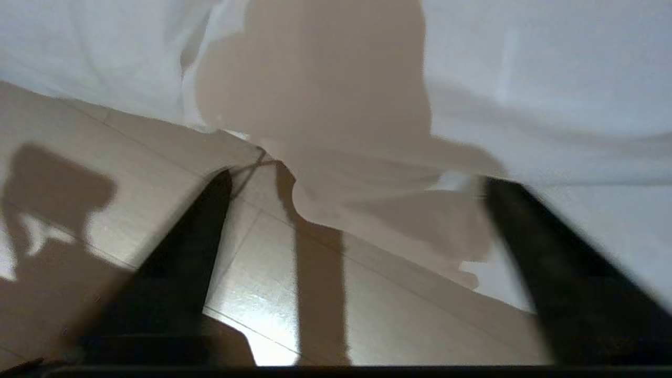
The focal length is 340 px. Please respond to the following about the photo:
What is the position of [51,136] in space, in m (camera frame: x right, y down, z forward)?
(-0.544, -0.104, 0.638)

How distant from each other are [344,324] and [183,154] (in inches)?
17.57

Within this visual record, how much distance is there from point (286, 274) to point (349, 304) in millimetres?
134

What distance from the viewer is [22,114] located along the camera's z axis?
0.638 m

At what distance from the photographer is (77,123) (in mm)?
641

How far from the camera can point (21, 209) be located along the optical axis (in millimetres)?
626

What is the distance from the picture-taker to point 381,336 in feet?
2.139

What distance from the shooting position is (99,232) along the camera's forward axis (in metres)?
0.633

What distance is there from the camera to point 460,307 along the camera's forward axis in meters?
0.685

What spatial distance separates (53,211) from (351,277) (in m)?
0.578

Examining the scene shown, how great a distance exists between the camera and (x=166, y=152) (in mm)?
642

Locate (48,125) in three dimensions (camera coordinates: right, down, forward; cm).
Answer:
(-55.1, -12.5, 63.9)

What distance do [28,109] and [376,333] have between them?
0.791m

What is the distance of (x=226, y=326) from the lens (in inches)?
24.83

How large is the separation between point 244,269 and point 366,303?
0.241 m

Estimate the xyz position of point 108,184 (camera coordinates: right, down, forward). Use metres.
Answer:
(-0.440, -0.013, 0.645)

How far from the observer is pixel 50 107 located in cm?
64.0

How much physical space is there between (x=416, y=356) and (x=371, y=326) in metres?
0.108
